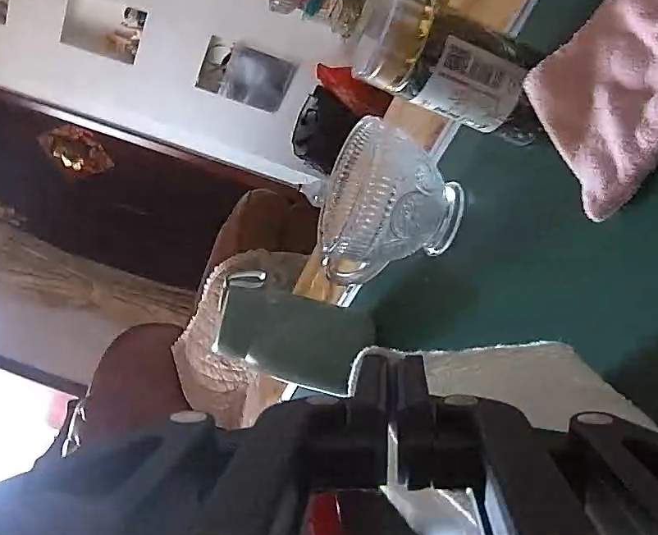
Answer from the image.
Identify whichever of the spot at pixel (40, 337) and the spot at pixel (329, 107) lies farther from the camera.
the spot at pixel (40, 337)
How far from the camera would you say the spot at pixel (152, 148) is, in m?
about 2.66 m
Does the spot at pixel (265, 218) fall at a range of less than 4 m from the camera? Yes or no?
yes
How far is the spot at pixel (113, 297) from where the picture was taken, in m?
about 2.81 m
